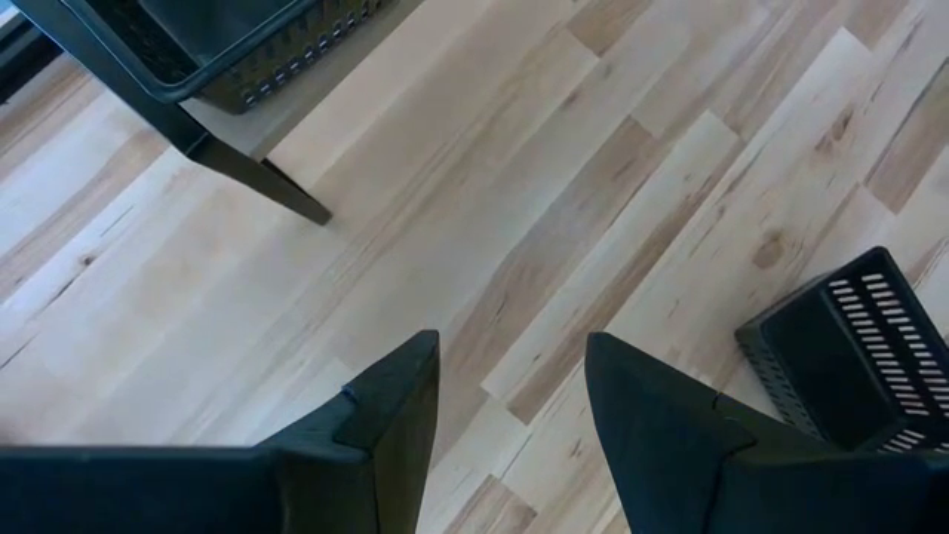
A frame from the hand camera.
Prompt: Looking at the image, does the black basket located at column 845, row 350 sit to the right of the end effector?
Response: yes

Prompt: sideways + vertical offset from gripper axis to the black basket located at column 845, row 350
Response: right 10.8 inches, down 5.0 inches

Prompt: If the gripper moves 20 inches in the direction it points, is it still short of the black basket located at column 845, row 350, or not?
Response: no

